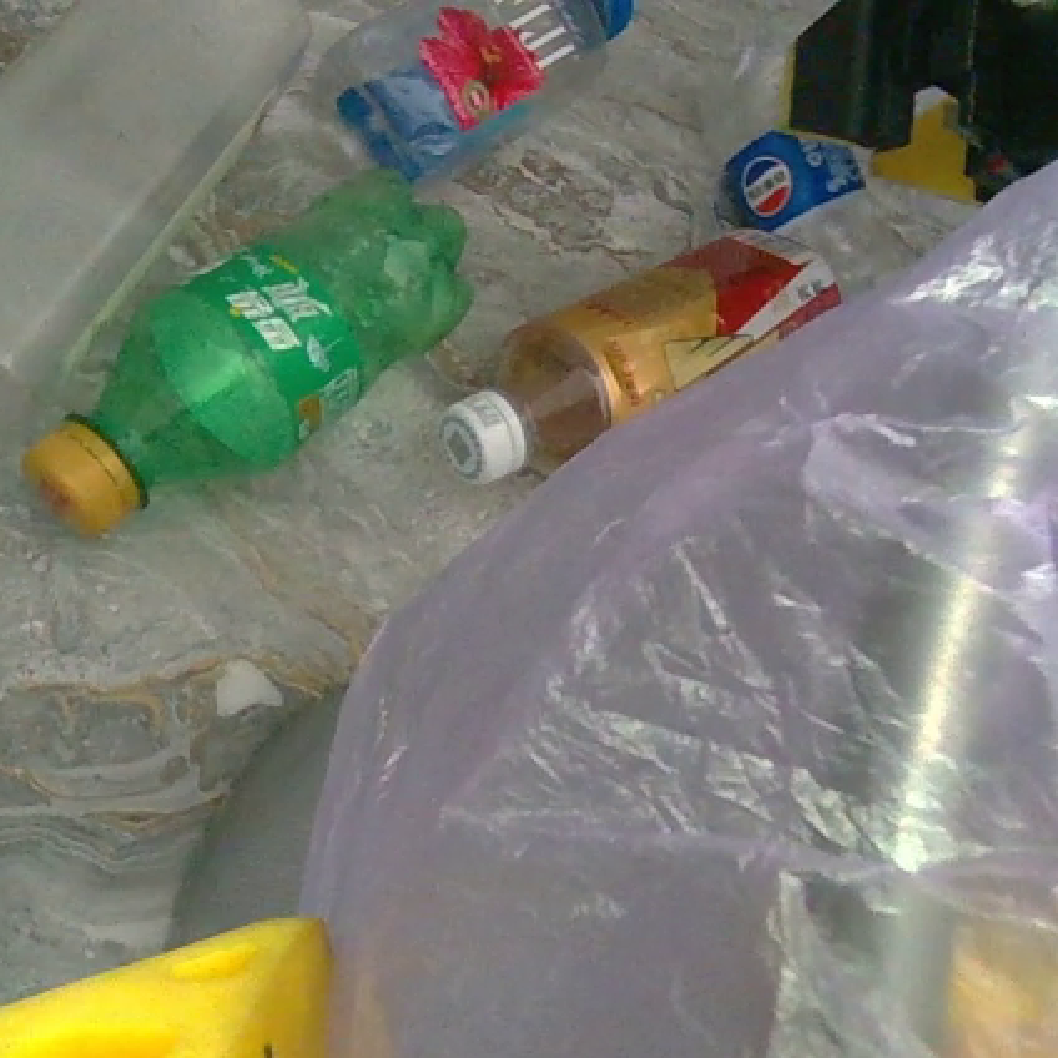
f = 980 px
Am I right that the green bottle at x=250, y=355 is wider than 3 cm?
yes
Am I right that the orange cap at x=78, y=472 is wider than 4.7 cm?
no
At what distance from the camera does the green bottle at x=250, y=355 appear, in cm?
27.9 cm
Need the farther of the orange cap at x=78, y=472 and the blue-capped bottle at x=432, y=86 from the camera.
the blue-capped bottle
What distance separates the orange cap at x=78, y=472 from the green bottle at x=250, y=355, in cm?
5.7 cm
